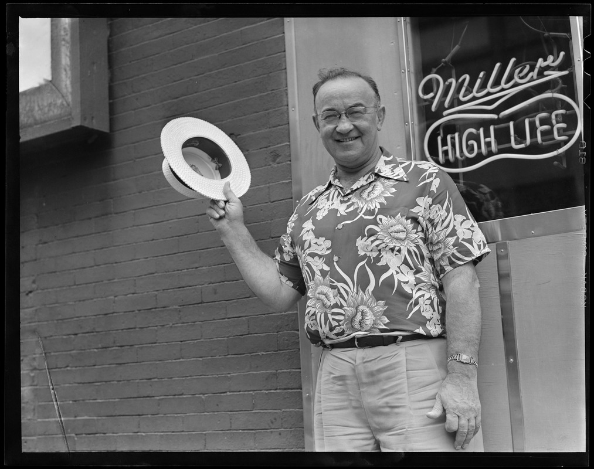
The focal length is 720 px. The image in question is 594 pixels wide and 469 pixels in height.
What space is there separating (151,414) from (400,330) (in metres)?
1.79

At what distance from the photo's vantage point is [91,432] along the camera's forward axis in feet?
13.5

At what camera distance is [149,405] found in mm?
3977

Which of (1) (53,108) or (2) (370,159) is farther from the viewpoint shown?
(1) (53,108)

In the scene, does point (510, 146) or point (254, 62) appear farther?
point (254, 62)

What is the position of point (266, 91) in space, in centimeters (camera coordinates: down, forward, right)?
(-76, 383, -16)

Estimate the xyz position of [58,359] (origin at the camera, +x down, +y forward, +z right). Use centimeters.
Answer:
(74, 429, -142)

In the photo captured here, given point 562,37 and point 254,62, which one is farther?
point 254,62

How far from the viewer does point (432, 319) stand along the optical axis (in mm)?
2801

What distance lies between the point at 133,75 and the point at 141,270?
116cm

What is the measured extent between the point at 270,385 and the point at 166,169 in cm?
123

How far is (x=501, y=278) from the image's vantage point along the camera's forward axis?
3.20 meters

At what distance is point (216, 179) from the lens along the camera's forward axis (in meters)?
3.40

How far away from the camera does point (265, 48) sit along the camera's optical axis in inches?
152

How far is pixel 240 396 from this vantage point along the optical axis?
3730 millimetres

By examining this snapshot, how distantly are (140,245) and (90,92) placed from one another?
0.96 m

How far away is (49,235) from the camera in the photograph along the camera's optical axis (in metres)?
4.45

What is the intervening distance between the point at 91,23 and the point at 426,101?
6.95 ft

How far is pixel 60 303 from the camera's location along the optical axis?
4332 millimetres

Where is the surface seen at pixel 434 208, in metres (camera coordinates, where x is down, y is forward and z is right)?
(-0.10, 2.83, 0.54)

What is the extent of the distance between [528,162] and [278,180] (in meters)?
1.24
